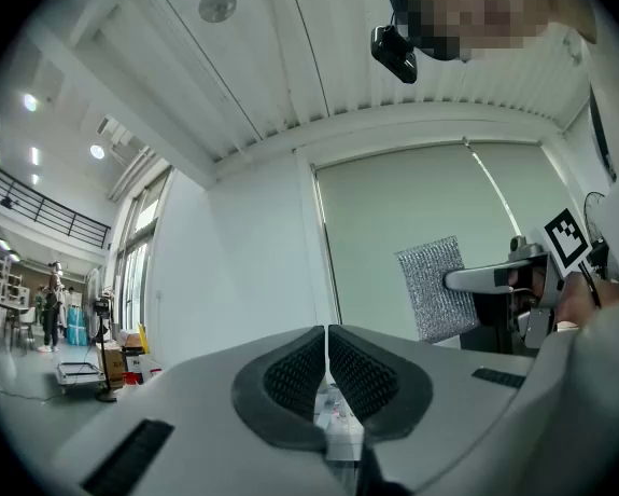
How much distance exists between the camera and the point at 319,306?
3.368ft

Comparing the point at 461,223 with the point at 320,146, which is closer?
the point at 461,223

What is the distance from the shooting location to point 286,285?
45.36 inches

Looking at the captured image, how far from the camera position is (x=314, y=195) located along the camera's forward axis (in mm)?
1334

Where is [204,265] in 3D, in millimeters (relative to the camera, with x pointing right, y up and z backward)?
(-1033, -172, -1452)

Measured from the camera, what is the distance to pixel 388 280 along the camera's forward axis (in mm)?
1141

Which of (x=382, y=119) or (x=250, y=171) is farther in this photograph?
(x=250, y=171)

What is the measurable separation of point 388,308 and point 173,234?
2.51 m

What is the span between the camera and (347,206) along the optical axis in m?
1.39

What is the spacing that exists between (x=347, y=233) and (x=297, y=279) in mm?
560

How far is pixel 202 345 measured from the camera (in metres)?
1.22

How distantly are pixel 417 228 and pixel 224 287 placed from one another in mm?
1701

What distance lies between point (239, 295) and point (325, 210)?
103.3 centimetres

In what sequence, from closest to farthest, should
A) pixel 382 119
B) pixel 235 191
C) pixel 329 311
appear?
1. pixel 329 311
2. pixel 382 119
3. pixel 235 191

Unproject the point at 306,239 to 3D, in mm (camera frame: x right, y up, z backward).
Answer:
(-24, 60, -1193)

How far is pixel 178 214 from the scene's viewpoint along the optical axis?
1880mm

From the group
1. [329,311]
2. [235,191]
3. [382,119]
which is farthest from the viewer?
[235,191]

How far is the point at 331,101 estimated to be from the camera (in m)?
1.18

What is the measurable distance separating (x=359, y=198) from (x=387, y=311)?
97.0 centimetres

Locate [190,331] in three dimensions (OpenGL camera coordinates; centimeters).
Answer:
(-117.7, -80.6, -130.5)

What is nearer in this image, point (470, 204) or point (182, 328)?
point (470, 204)

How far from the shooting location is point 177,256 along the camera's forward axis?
164.3cm

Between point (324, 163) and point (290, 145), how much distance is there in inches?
15.38
